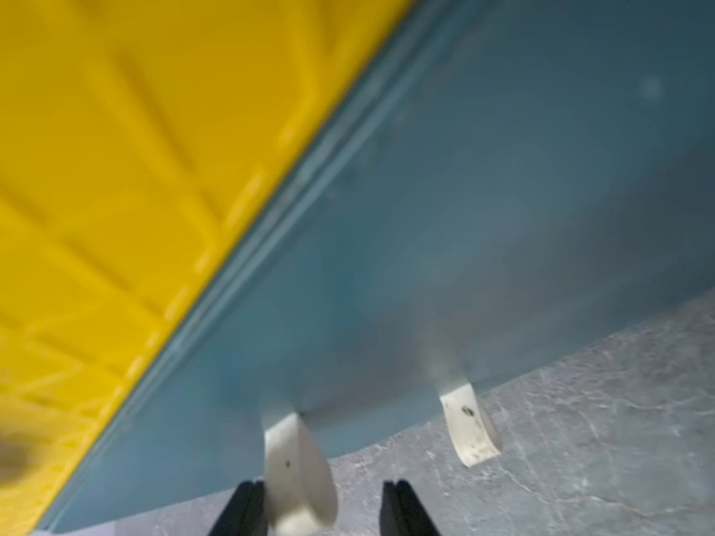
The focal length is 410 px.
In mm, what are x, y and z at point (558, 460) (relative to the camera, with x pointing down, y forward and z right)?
(67, 158, 73)

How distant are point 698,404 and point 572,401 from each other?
3.4cm

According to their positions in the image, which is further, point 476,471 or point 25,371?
point 476,471

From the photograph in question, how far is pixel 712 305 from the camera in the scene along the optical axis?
13.3 centimetres

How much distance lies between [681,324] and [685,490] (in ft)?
0.154

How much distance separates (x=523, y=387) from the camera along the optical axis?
169 millimetres

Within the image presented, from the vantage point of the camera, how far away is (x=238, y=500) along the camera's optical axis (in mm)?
84

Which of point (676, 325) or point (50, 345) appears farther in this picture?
point (676, 325)

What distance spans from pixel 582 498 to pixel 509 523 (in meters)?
0.032

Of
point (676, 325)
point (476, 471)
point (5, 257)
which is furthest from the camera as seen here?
point (476, 471)

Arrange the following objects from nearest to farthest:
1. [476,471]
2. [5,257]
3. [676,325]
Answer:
[5,257] < [676,325] < [476,471]

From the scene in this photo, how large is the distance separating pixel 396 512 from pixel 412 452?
12.8 cm

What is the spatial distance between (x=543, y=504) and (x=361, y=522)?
0.336 feet

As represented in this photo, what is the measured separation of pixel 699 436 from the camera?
133 millimetres

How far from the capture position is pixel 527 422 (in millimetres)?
167

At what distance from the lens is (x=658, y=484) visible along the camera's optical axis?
13.8 cm

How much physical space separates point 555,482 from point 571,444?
0.015 metres

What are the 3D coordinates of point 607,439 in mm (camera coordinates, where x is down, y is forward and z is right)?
(55, 148, 85)

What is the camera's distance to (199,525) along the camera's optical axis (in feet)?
1.163

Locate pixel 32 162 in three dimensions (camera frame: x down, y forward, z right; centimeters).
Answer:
(-0.8, 3.1, -2.7)

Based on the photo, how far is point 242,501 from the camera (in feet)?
0.275

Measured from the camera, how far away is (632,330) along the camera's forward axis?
14.6 cm
